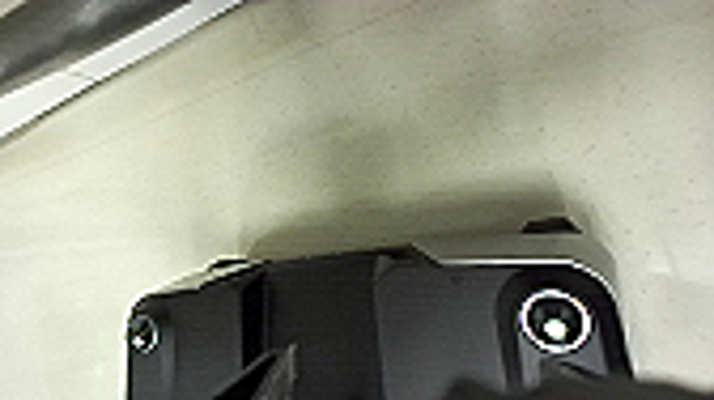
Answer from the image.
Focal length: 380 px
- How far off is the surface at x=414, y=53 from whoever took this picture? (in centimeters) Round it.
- Around 73 centimetres.
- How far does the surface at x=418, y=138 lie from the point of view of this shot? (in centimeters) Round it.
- 72 centimetres or so.
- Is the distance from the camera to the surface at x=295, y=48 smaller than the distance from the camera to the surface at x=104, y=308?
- Yes.
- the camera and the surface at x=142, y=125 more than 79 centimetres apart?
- Yes.
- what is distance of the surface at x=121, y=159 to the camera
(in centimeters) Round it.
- Close to 105 centimetres.
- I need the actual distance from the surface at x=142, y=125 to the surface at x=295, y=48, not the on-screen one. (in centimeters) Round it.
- Somewhere around 49 centimetres.
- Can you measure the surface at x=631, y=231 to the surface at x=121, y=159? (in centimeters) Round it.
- That's roughly 117 centimetres.
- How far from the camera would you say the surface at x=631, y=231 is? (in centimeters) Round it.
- I'd say 57 centimetres.
